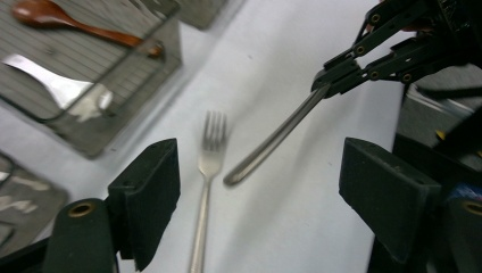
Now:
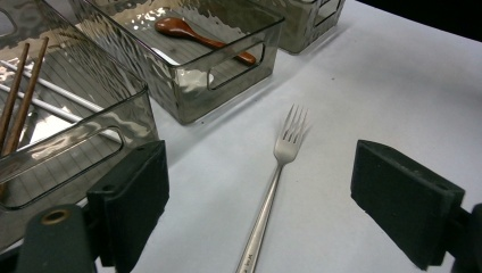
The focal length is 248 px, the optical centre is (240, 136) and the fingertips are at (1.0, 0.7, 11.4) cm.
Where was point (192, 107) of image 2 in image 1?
[96, 131]
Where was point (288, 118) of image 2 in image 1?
[207, 125]
